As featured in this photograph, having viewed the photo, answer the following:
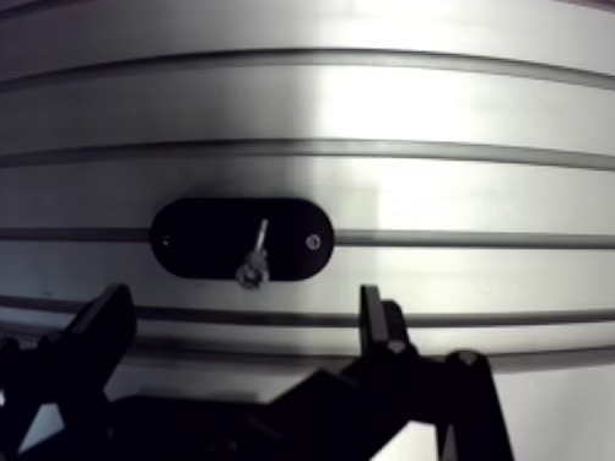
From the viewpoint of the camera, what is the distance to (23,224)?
0.895ft

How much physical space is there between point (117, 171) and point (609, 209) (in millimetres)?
298

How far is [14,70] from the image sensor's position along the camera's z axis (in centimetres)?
25.0

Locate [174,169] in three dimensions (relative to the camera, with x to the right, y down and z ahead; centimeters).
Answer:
(-7.5, -3.5, 25.9)

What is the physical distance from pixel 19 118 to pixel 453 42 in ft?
0.879

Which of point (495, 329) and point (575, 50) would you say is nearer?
point (575, 50)

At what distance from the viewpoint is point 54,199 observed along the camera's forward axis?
0.267 metres

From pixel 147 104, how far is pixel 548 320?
0.904ft

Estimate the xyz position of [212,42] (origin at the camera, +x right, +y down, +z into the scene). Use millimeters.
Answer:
(-52, -103, 241)

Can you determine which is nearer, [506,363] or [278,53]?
[278,53]

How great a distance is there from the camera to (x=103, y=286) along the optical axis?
0.279 m

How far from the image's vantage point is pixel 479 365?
113 mm

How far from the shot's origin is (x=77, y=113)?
10.01 inches

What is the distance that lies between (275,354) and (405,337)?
0.159 m

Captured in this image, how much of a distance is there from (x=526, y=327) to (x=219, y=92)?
230 mm

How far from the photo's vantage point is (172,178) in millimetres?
260

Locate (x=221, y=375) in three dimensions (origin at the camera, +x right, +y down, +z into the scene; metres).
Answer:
(-0.053, 0.089, 0.276)

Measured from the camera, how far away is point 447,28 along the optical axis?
0.757ft

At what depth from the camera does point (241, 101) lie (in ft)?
0.812

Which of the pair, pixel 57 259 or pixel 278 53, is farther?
pixel 57 259

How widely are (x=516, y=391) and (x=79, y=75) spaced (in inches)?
13.23
